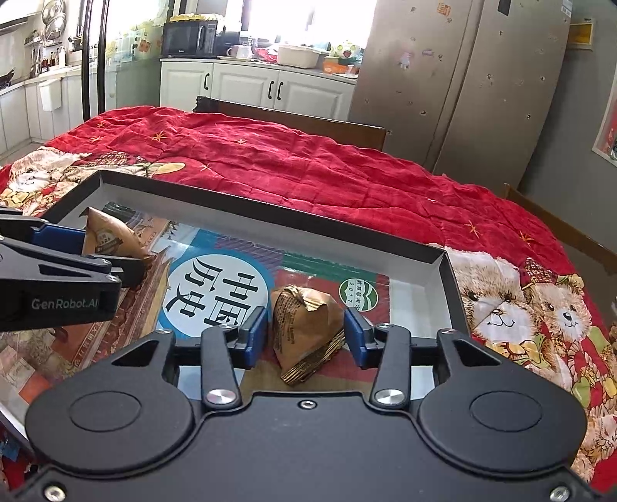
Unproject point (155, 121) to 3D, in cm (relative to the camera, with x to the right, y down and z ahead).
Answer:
(-26.9, -21.5, 42.9)

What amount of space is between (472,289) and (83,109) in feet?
6.584

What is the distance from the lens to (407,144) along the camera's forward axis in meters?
1.196

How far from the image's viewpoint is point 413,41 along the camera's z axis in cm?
92.2

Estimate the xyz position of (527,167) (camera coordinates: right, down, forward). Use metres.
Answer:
(1.093, -0.371, 1.076)

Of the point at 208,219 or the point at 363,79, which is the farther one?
the point at 363,79

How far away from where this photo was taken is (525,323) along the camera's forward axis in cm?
21.5

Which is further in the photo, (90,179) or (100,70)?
(100,70)

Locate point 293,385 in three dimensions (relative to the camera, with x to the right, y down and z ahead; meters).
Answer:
(-0.007, 0.079, 0.146)

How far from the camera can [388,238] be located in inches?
8.58

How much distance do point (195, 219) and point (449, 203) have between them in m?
0.342

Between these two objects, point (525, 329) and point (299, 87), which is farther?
point (299, 87)

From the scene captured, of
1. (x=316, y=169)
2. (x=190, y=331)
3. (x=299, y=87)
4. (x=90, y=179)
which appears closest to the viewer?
(x=190, y=331)

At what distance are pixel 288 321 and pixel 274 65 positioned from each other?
5.596ft

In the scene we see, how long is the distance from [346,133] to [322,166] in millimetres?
263

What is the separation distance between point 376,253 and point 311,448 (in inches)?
7.48

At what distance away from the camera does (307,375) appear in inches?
5.87

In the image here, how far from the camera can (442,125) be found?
1.098 meters

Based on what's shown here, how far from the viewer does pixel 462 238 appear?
30.6cm

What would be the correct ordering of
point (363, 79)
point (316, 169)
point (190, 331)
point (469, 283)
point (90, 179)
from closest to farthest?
point (190, 331) → point (90, 179) → point (469, 283) → point (316, 169) → point (363, 79)

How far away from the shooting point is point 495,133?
103.5 cm

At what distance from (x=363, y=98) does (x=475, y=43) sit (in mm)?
596

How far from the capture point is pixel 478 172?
1.157 meters
